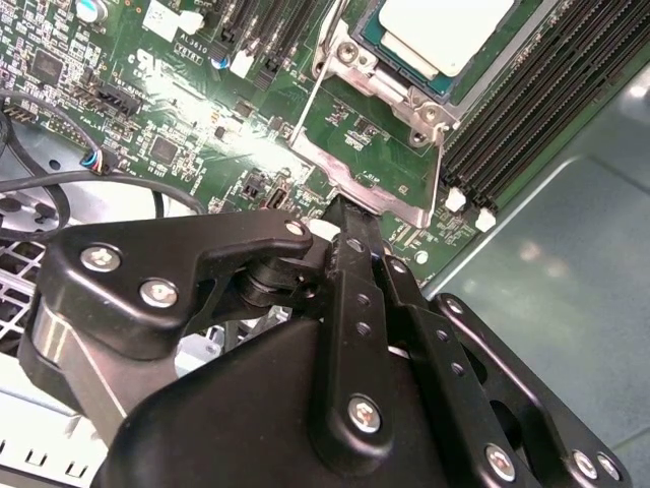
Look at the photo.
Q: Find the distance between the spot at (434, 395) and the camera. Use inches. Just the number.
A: 3.1
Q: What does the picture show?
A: It shows a black robotic gripper at the metal lever of an open processor socket on a green computer board.
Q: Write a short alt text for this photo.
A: Black robot gripper over a green circuit board
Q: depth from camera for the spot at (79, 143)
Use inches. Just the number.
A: 7.7
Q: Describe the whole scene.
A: A black gripper with silver screws reaches up from the bottom of the view toward a green circuit board. The board holds a processor with its metal latch frame open, long black slots at the right and some cables at the left. A shiny grey metal surface lies to the right of the board.
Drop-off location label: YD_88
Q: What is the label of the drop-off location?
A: YD_88
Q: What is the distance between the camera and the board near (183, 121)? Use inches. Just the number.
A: 7.5
